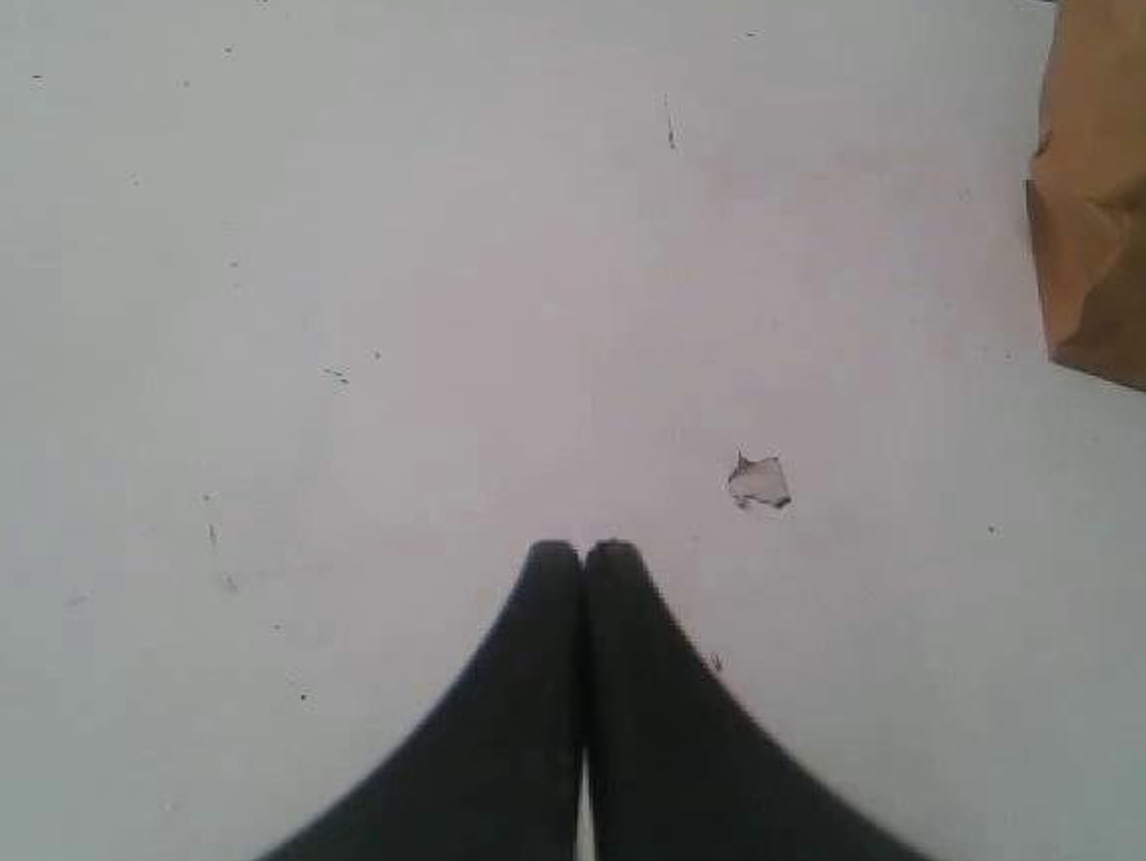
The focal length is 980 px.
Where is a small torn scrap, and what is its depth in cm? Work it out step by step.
Position in the image: (757, 480)
Edges: (727, 481), (785, 481)
Span in the image = 785 - 727 = 58 px
True span: about 2.0 cm
Distance = focal length * true span / span in the image = 980 * 2.0 / 58 = 33.8 cm
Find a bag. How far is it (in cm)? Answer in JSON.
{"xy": [1121, 170], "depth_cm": 36.2}
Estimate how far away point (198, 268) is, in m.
0.347
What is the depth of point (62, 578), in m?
0.255
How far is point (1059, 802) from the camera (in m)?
0.257
